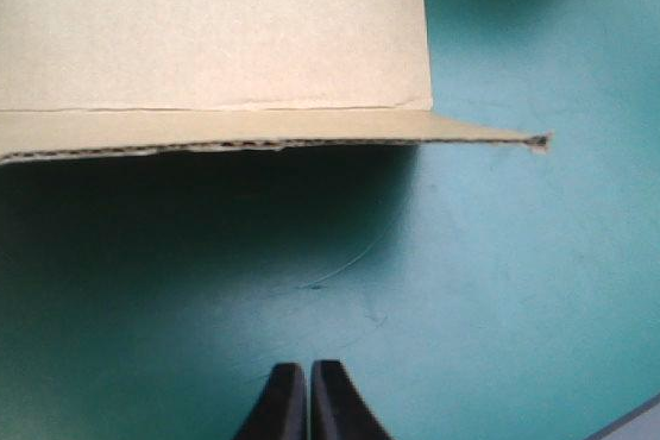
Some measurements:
Input: How far left or right should I steer the arm to line up with the box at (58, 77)?
a) 8.6 centimetres right
b) 8.6 centimetres left
Output: b)
Input: What's the camera's distance to the box?
a) 10.6 centimetres
b) 5.5 centimetres
c) 2.8 centimetres
d) 20.8 centimetres
Output: d)
Input: Relative to the claw's center line in the wrist camera, how far up or down is the box?
a) 5.5 centimetres down
b) 5.5 centimetres up
Output: b)
